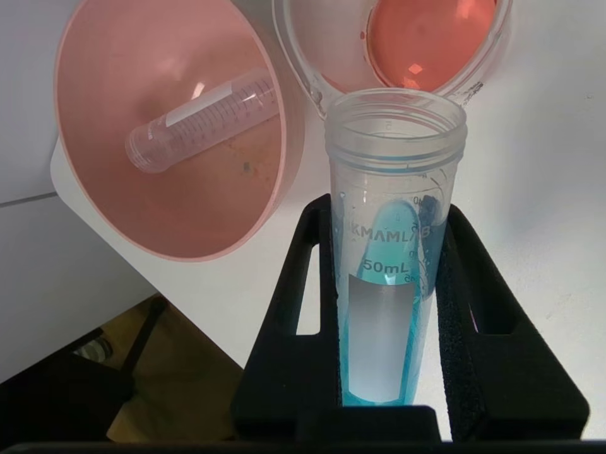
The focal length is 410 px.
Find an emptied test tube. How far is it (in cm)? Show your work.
Position in the image: (238, 104)
Edge pixels: (191, 100), (213, 145)
Apparent size = sqrt((213 - 191)^2 + (145 - 100)^2) = 50 px
Real size: about 2.9 cm
Depth = focal length * real size / apparent size = 410 * 2.9 / 50 = 23.8 cm
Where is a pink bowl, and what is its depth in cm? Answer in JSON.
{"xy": [145, 48], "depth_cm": 24.5}
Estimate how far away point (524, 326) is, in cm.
7.8
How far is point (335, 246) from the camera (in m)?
0.11
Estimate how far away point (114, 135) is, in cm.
25.8
